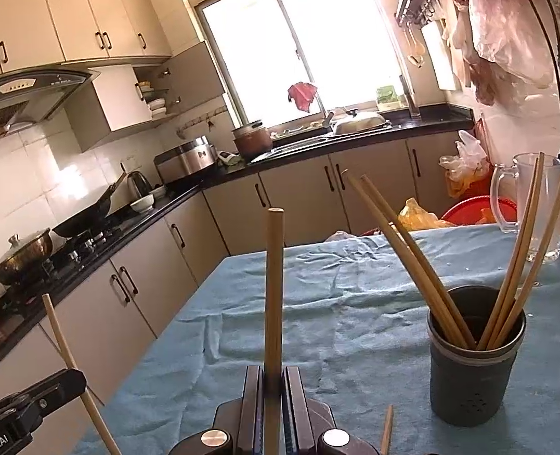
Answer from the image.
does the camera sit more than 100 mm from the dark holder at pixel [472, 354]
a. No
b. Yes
b
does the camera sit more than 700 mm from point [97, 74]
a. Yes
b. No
a
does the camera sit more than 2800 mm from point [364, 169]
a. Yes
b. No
b
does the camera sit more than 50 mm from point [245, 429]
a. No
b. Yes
b
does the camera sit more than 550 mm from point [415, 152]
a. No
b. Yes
b
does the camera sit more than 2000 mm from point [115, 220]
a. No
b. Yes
a
